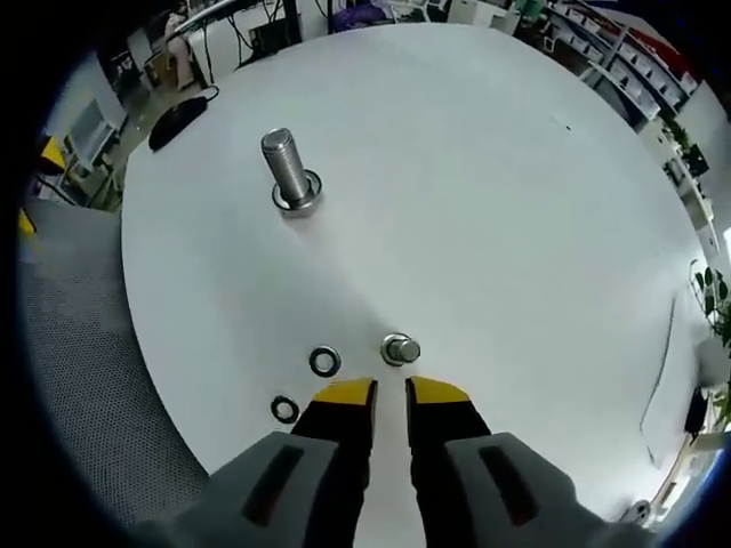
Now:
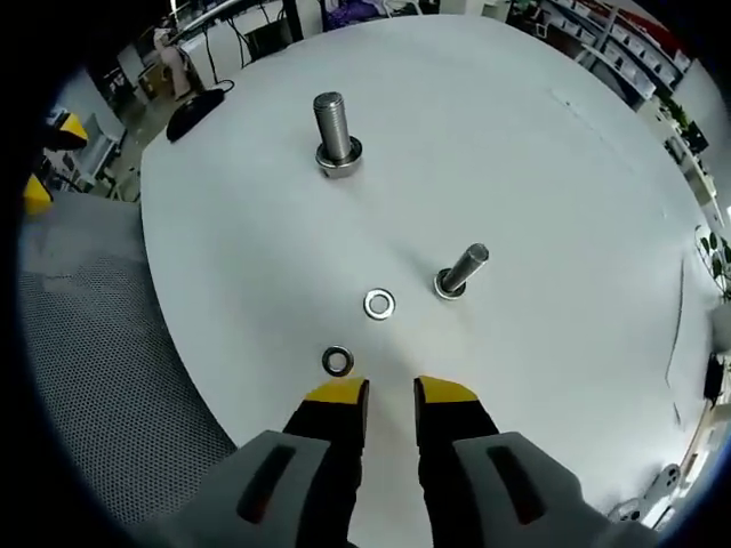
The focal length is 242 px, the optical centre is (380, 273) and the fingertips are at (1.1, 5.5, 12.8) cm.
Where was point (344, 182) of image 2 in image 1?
[301, 223]
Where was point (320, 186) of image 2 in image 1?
[277, 225]
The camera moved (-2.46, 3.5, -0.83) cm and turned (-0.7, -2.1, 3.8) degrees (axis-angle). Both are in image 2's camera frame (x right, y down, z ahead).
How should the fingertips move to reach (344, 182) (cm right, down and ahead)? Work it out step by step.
Match in image 1: (301, 223)
Lens distortion: too large to triangulate
Depth ~ 17.5 cm
Right of the camera ~ -2.8 cm
Down from the camera ~ -7.0 cm
From the fingertips = (right, down, depth) - fingertips = (-2.8, -7.0, 17.5) - (1.1, 5.5, 12.8) = (-3.9, -12.5, 4.7) cm
Between the fingers? no
